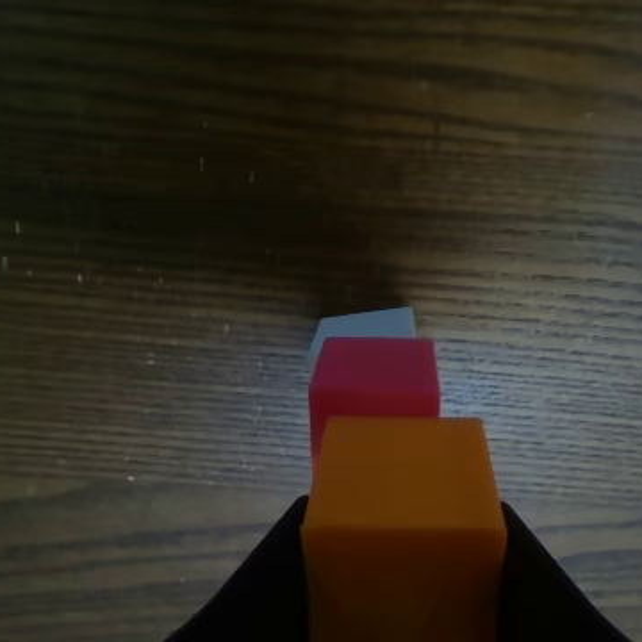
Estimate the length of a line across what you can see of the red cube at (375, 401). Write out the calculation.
Actual size ≈ 2.5 cm
Endpoints: (309, 405), (439, 399)
Size in pixels = √((439 − 309)² + (405 − 399)²) = 130 px
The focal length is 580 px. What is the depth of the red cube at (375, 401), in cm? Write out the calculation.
Distance = focal length × actual size ÷ size in pixels = 580 × 2.5 ÷ 130 = 11.2 cm
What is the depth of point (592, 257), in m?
0.157
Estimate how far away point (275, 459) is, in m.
0.179
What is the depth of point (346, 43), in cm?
14.0
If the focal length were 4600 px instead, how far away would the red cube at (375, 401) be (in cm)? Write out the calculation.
Distance = focal length × actual size ÷ size in pixels = 4600 × 2.5 ÷ 130 = 88.5 cm
